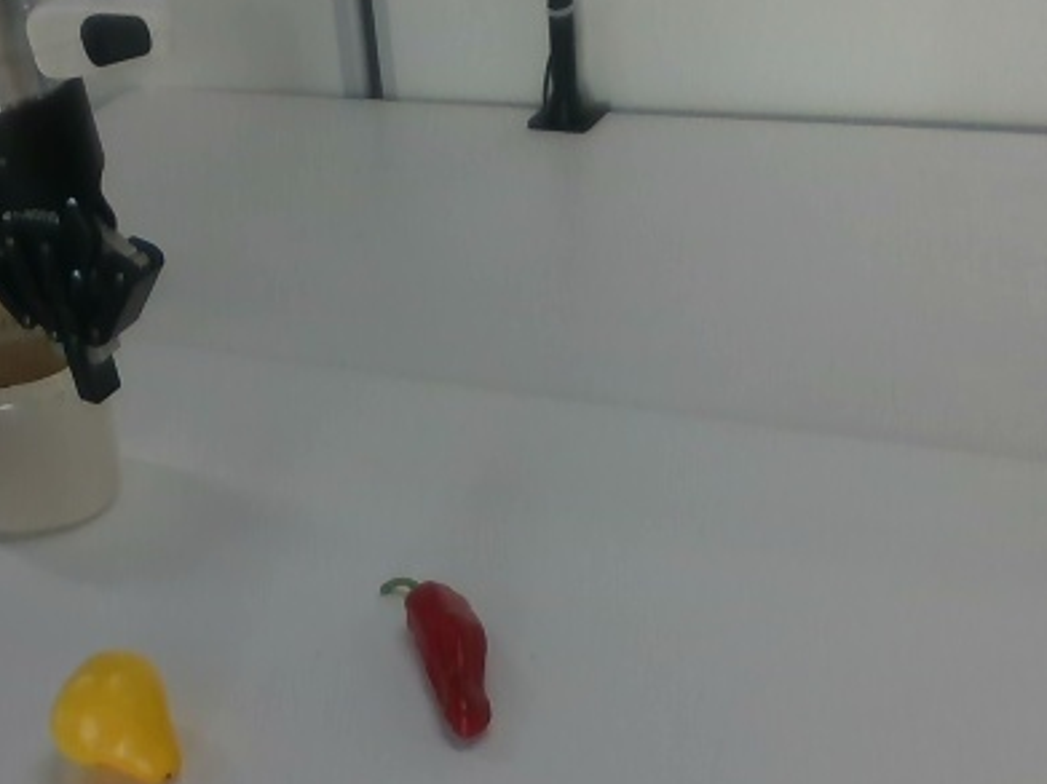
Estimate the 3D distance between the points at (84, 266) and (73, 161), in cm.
5.6
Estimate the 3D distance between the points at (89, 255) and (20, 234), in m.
0.043
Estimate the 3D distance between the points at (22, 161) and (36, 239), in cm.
6.0
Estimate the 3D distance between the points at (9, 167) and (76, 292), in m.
0.087
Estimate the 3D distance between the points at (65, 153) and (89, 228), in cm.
3.9
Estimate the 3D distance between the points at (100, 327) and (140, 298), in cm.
2.6
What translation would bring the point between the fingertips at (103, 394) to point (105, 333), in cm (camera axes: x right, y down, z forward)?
0.9, -3.0, -5.1
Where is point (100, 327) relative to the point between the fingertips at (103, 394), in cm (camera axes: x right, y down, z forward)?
0.6, -3.3, -5.2
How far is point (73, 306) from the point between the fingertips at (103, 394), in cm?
6.8
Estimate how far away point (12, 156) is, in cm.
77.7
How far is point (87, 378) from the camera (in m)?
0.872
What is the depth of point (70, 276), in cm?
83.1
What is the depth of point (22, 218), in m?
0.827
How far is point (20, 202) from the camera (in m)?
0.789
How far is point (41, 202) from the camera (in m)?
0.790
